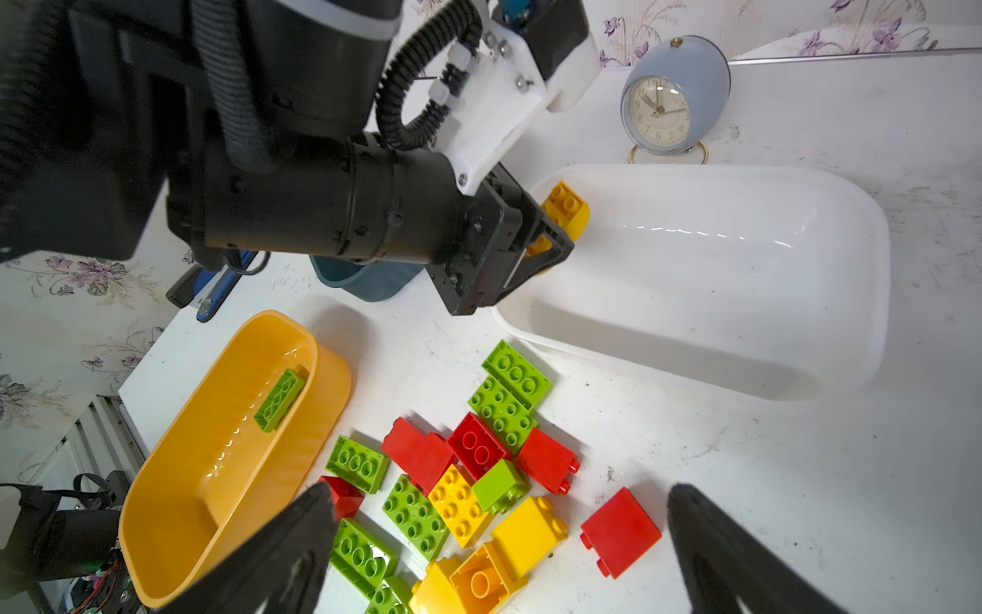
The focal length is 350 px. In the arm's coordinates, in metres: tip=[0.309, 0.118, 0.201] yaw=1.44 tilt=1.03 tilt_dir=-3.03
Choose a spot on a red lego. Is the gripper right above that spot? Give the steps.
Red lego: pixel (622, 531)
Spot straight below the gripper: (592, 508)
Offset right in the picture ≈ 0.021 m
Offset up in the picture ≈ -0.012 m
Picture right, in the arm's axes = (cos(yaw), sin(yaw)) = (cos(1.44), sin(1.44)) = (0.130, 0.991)
Picture up, in the arm's axes = (-sin(yaw), cos(yaw)) = (-0.991, 0.130)
Move = offset right × picture right + offset up × picture up = 0.021 × (0.130, 0.991) + (-0.012) × (-0.991, 0.130) = (0.015, 0.019) m
Target = tip + move = (0.309, 0.118) + (0.015, 0.019) = (0.324, 0.137) m
Length of the move = √(0.015² + 0.019²) = 0.024 m
Lined up (within 0.02 m)? 0.024 ≥ 0.02, so no
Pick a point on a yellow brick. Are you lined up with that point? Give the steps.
Yellow brick: pixel (530, 531)
Spot straight below the gripper: (592, 508)
Offset right in the picture ≈ -0.039 m
Offset up in the picture ≈ -0.013 m
Picture right, in the arm's axes = (cos(yaw), sin(yaw)) = (cos(1.44), sin(1.44)) = (0.130, 0.991)
Picture up, in the arm's axes = (-sin(yaw), cos(yaw)) = (-0.991, 0.130)
Move = offset right × picture right + offset up × picture up = -0.039 × (0.130, 0.991) + (-0.013) × (-0.991, 0.130) = (0.008, -0.040) m
Target = tip + move = (0.309, 0.118) + (0.008, -0.040) = (0.317, 0.078) m
Length of the move = √(0.008² + (-0.040)²) = 0.041 m
Lined up (within 0.02 m)? 0.041 ≥ 0.02, so no
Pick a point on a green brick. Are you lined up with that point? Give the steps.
Green brick: pixel (356, 463)
Spot straight below the gripper: (592, 508)
Offset right in the picture ≈ -0.221 m
Offset up in the picture ≈ 0.038 m
Picture right, in the arm's axes = (cos(yaw), sin(yaw)) = (cos(1.44), sin(1.44)) = (0.130, 0.991)
Picture up, in the arm's axes = (-sin(yaw), cos(yaw)) = (-0.991, 0.130)
Move = offset right × picture right + offset up × picture up = -0.221 × (0.130, 0.991) + 0.038 × (-0.991, 0.130) = (-0.066, -0.214) m
Target = tip + move = (0.309, 0.118) + (-0.066, -0.214) = (0.243, -0.096) m
Length of the move = √((-0.066)² + (-0.214)²) = 0.224 m
Lined up (within 0.02 m)? 0.224 ≥ 0.02, so no
